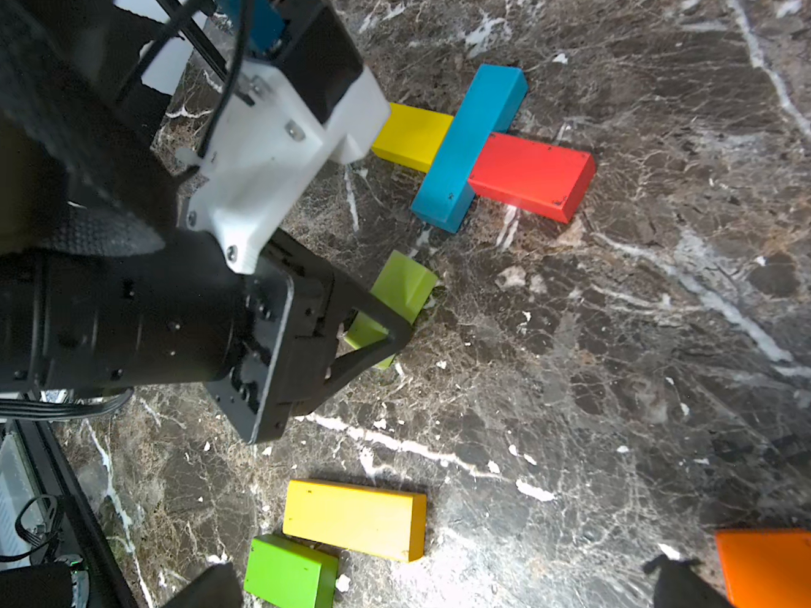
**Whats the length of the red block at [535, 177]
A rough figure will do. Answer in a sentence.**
It measures roughly 0.06 m.

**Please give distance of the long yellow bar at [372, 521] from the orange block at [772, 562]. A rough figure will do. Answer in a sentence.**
I get 0.17 m.

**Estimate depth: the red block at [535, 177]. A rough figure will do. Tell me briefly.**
Looks like 0.21 m.

